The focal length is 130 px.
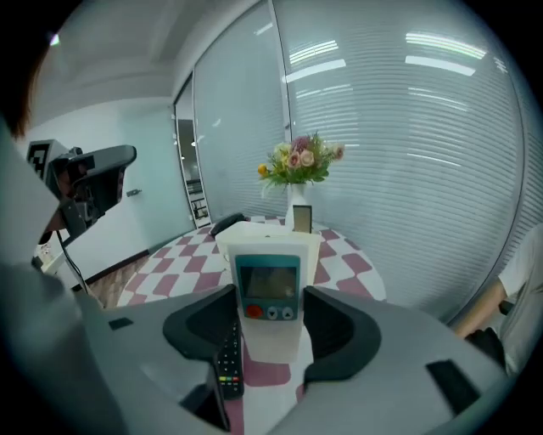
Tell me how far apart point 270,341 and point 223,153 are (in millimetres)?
1095

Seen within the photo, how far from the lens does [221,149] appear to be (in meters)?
0.899

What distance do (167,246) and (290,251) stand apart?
640 millimetres

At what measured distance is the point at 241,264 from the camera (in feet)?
0.275

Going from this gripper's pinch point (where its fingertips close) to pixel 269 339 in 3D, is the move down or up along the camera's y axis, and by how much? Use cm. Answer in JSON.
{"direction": "down", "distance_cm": 5.2}

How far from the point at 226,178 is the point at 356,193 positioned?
0.917 meters

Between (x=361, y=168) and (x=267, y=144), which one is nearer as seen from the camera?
(x=361, y=168)

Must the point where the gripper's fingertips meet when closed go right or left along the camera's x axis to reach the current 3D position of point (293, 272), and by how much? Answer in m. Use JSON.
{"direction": "right", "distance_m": 0.022}

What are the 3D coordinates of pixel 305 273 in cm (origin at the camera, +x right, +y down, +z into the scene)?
(2.3, 3.4, 8.1)

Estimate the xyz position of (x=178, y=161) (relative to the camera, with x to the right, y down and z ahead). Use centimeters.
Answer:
(-148.5, -98.2, 169.7)

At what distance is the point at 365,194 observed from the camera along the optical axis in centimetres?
43.5

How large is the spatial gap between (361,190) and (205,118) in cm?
132.4

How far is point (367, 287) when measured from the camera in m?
0.239

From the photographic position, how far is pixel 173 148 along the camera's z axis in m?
1.580

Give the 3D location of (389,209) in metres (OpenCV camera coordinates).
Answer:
(0.451, -0.048, 0.387)

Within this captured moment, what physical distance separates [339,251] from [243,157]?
762 millimetres

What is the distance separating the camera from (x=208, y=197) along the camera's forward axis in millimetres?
1337

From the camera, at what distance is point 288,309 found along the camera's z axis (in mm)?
84

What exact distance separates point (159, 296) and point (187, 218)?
2125 mm

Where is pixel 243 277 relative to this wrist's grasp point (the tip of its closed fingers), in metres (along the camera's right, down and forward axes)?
(-0.012, -0.014, -0.022)

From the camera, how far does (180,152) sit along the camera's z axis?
166.7 cm

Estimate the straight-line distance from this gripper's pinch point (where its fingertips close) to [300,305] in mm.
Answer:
38

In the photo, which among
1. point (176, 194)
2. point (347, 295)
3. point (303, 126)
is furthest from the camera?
point (176, 194)

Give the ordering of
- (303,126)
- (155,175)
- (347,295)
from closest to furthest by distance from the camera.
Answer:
(347,295) < (303,126) < (155,175)

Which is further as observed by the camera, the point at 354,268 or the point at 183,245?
the point at 183,245

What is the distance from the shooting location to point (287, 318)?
0.085m

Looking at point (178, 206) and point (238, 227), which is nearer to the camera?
point (238, 227)
